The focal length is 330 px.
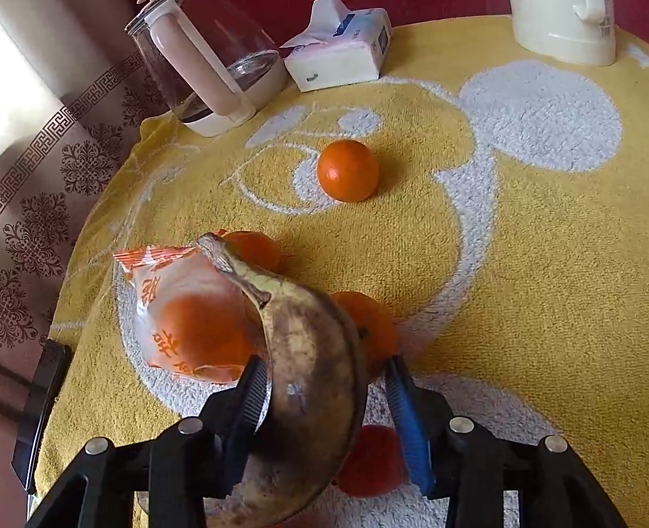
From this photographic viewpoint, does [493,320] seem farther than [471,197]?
No

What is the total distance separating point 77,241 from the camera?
34.2 cm

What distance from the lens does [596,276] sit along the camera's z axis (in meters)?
0.115

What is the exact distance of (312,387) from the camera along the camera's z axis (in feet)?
0.292

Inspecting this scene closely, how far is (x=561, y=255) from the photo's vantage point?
128 millimetres

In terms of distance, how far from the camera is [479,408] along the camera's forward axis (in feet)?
0.363

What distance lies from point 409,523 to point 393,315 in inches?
3.72

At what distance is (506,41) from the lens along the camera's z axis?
25.3 centimetres

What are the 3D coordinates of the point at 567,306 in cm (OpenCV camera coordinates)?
(10.9, 1.7, 11.5)

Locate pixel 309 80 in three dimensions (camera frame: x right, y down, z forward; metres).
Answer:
(-0.016, -0.196, 0.309)

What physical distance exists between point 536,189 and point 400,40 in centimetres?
28.6

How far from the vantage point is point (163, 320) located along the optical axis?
13.1 centimetres

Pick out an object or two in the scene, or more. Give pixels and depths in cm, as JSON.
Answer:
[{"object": "spotted banana", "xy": [311, 386], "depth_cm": 8.9}]

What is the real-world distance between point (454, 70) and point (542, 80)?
0.083 metres

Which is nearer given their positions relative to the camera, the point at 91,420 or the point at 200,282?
the point at 200,282

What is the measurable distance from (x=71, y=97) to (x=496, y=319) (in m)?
0.869

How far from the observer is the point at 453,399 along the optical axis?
117 mm

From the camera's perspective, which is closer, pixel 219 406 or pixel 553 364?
pixel 219 406
